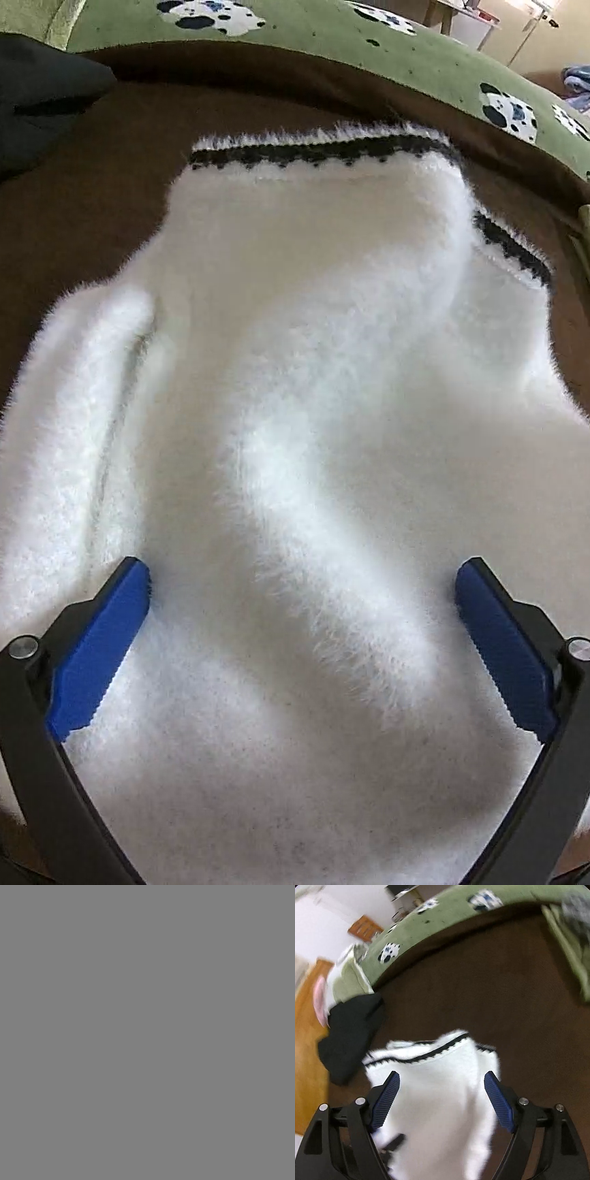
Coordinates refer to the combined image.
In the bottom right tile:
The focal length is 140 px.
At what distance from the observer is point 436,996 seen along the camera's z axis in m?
0.349

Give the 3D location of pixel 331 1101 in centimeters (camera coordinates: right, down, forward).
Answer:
(-68.0, 41.9, 57.2)

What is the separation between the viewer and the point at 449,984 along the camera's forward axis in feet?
1.108

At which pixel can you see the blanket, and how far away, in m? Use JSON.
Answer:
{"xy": [350, 1030], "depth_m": 0.459}

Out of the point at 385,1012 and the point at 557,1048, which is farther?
the point at 385,1012

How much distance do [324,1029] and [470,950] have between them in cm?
103.0

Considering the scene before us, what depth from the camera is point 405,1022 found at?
15.16 inches

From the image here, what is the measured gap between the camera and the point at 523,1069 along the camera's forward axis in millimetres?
188

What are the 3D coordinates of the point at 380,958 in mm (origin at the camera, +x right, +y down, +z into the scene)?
(-250, -299, 466)

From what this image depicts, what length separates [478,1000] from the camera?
0.278 metres

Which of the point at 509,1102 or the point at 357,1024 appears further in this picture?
the point at 357,1024

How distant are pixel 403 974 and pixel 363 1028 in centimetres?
25.1

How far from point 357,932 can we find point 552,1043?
2.000 meters

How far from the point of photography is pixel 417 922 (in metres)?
0.364

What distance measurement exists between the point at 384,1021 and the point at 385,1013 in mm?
34

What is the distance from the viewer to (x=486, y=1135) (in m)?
0.166

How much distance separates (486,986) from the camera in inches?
10.91

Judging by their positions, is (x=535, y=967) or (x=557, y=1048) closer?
(x=557, y=1048)

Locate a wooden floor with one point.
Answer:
[296,1066]
